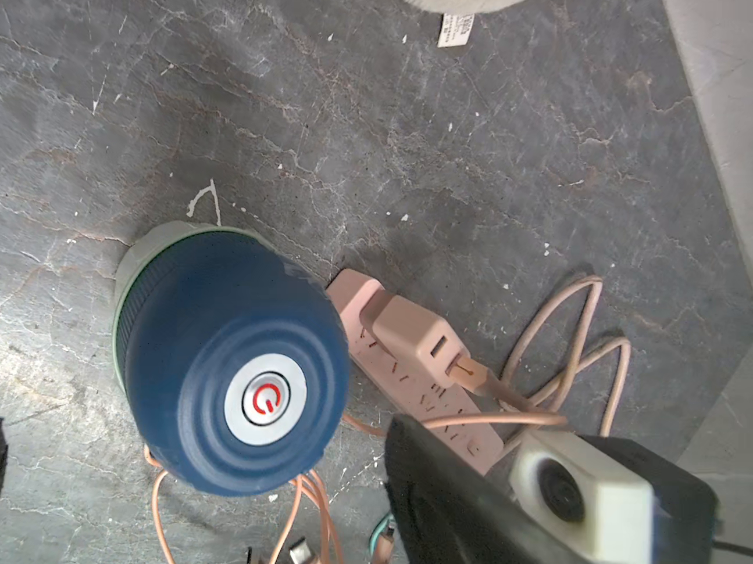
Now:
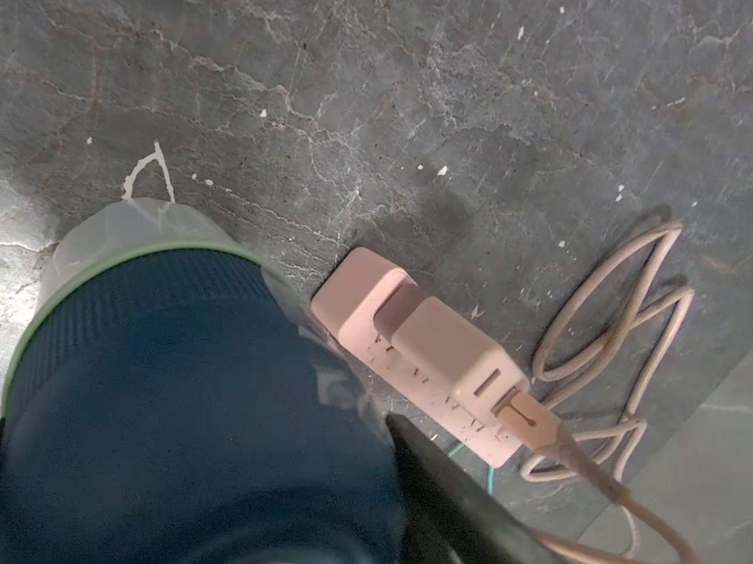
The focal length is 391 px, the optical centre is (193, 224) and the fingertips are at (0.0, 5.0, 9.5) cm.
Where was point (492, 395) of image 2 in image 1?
[444, 359]
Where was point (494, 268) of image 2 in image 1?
[453, 300]
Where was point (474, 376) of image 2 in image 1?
[429, 339]
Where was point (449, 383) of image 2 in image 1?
[412, 345]
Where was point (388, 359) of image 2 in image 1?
[371, 354]
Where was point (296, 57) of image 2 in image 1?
[301, 132]
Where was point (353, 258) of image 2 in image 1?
[342, 274]
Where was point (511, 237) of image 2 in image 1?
[464, 275]
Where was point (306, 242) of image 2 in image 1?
[308, 261]
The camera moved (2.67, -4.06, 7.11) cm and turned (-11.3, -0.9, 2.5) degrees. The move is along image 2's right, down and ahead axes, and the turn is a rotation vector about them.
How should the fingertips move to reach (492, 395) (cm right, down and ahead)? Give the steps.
Match in image 1: (444, 359)
Lens distortion: small
With the camera's turn undone = (444, 359) rotated by (11.3, 0.9, -2.5) degrees = (445, 268)
Shift in y = 268 − 395 = -127 px
Pixels from centre = 268 − 224 = 44 px
Depth = (focal length × move down − pixels from centre × move ahead) ÷ shift = (391 × (-4.06) − 44 × 7.11) ÷ (-127) = (-1587.46 − 312.84) ÷ (-127) = -1900.3 ÷ (-127) = 15.0 cm
Right of the camera ≈ 11.5 cm
Down from the camera ≈ 6.2 cm
From the fingertips = (right, down, depth) − fingertips = (11.5, 6.2, 15.0) − (0.0, 5.0, 9.5) = (11.5, 1.2, 5.5) cm
Between the fingers? no
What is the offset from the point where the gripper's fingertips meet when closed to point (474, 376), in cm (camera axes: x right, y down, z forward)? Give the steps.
Match in image 1: (429, 339)
Lens distortion: small
With the camera's turn undone = (429, 339) rotated by (11.3, 0.9, -2.5) degrees = (432, 249)
Shift in y = 249 − 376 = -127 px
Pixels from centre = 249 − 224 = 25 px
Depth = (focal length × move down − pixels from centre × move ahead) ÷ shift = (391 × (-4.06) − 25 × 7.11) ÷ (-127) = (-1587.46 − 177.75) ÷ (-127) = -1765.21 ÷ (-127) = 13.9 cm
Right of the camera ≈ 10.0 cm
Down from the camera ≈ 5.1 cm
From the fingertips = (right, down, depth) − fingertips = (10.0, 5.1, 13.9) − (0.0, 5.0, 9.5) = (10.0, 0.1, 4.4) cm
Between the fingers? no
